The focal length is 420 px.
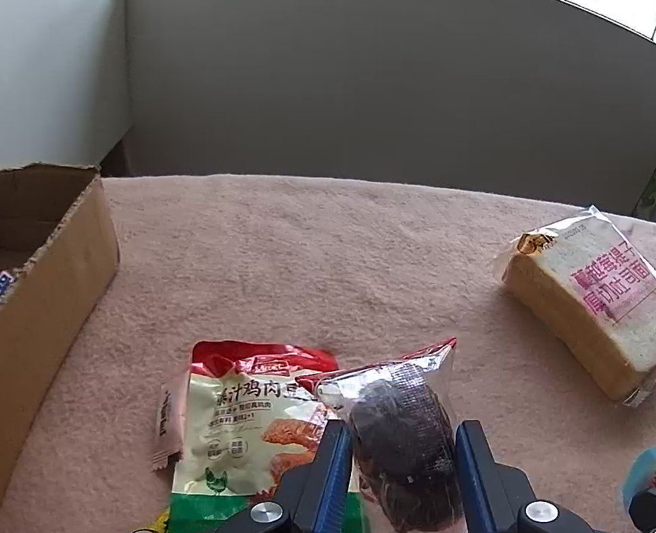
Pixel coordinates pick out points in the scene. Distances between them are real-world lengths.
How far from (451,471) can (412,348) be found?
107 millimetres

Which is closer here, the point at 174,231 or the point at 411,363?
the point at 411,363

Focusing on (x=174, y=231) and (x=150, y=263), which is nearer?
(x=150, y=263)

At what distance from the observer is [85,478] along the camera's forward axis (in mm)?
145

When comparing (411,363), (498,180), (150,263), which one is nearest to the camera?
(411,363)

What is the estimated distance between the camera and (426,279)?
0.820 ft

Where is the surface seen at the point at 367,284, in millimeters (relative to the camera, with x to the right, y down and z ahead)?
(23, 10, 243)

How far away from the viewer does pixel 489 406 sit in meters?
0.185

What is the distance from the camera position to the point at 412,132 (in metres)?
0.744

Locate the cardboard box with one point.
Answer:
(33,304)

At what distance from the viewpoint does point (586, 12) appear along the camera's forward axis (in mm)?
559

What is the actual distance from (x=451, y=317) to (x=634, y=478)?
13.2cm

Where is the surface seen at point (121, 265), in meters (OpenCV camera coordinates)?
(-0.132, -0.004, 0.247)

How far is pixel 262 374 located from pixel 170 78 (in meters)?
0.676

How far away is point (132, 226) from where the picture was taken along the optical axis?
276 mm

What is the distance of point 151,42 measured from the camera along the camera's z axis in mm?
625

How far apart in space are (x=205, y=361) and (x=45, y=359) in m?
0.085

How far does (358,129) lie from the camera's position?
74.2 centimetres
